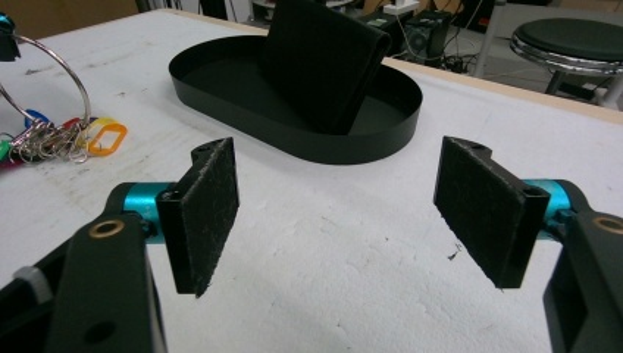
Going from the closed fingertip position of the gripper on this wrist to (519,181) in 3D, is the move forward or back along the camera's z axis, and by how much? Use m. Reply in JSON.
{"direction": "back", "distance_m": 0.034}

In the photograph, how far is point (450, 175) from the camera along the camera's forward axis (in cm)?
10.6

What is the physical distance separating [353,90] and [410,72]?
0.187 meters

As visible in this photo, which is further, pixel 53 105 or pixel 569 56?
pixel 569 56

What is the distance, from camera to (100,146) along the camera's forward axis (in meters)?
0.291

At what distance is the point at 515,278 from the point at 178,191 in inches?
3.39

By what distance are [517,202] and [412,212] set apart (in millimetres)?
156

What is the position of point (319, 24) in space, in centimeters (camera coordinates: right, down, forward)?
(0.8, -14.4, 30.3)

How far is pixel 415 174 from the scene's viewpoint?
0.842 ft

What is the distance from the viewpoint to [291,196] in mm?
240

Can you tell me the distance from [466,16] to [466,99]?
2.512 metres

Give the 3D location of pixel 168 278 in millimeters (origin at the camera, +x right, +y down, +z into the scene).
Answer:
(-85, 61, 189)

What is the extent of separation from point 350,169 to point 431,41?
158.0 centimetres

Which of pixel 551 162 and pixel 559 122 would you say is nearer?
pixel 551 162

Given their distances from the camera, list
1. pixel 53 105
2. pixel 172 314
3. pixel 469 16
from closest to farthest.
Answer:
1. pixel 172 314
2. pixel 53 105
3. pixel 469 16

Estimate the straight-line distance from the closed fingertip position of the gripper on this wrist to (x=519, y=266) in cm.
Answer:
5.7

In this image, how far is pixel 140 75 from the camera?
41.4 cm

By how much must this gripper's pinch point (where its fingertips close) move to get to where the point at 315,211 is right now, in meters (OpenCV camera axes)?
(-0.006, 0.018, 0.116)

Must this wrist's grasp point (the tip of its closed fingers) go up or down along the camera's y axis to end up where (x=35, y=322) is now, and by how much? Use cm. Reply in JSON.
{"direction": "down", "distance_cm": 1.9}

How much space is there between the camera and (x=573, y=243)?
0.067 m

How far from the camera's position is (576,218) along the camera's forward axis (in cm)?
6.9

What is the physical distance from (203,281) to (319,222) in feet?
0.459

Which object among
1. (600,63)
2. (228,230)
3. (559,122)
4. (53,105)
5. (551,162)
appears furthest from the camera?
(600,63)

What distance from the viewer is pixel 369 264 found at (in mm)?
195

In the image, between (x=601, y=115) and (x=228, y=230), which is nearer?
(x=228, y=230)

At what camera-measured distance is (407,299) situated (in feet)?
0.581

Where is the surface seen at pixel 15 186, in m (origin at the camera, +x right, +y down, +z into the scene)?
(-0.237, 0.008, 0.255)
